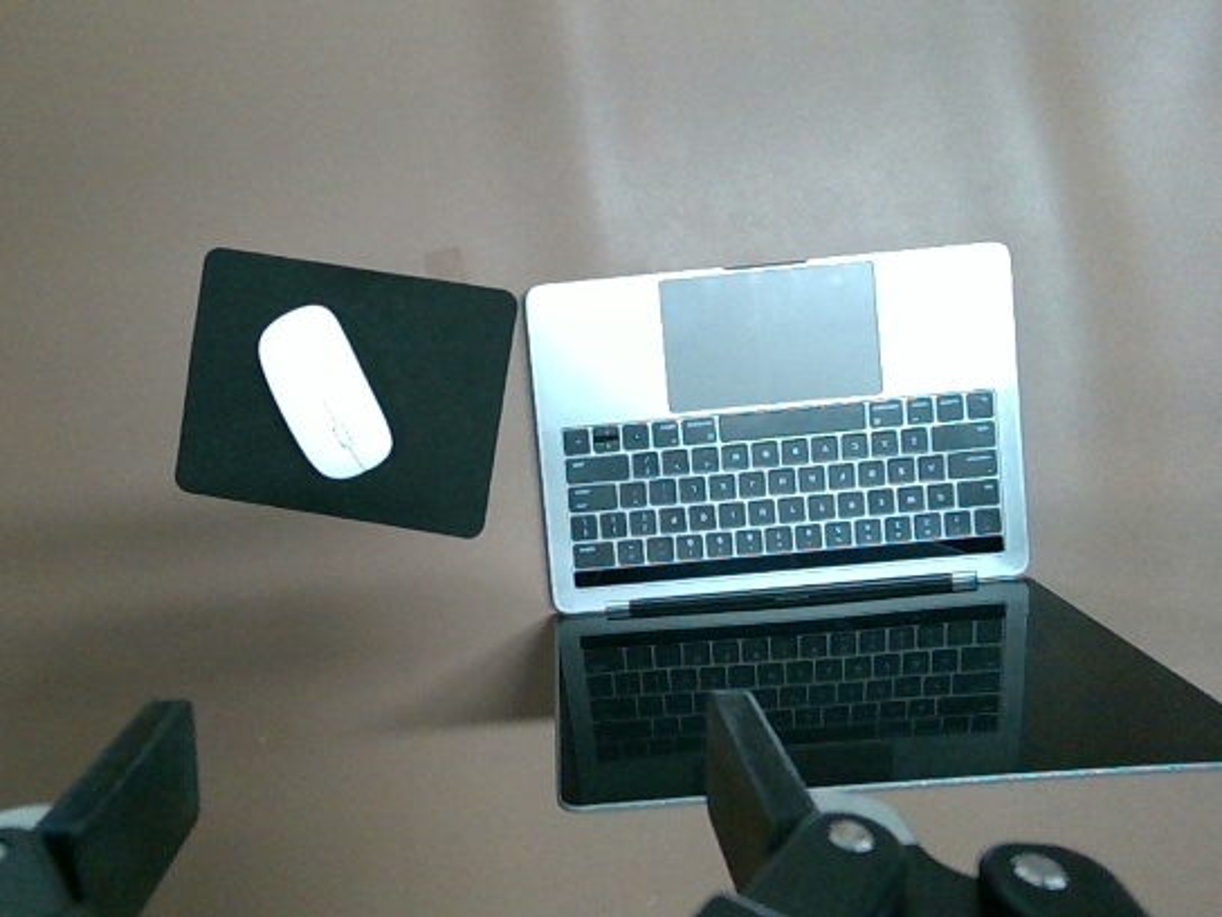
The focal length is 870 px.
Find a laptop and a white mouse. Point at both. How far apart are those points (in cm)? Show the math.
Laptop: at (796, 432), depth ≈ 54.5 cm
White mouse: at (315, 378), depth ≈ 54.0 cm
Difference across the image ≈ 30.2 cm
Depth difference = 54.5 − 54.0 = 0.5 cm
Total distance = √(difference across the image² + depth difference²) = √(30.2² + 0.5²) = 30.2 cm
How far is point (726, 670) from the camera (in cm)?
47.2
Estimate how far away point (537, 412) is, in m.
0.552
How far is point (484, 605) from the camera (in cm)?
56.5
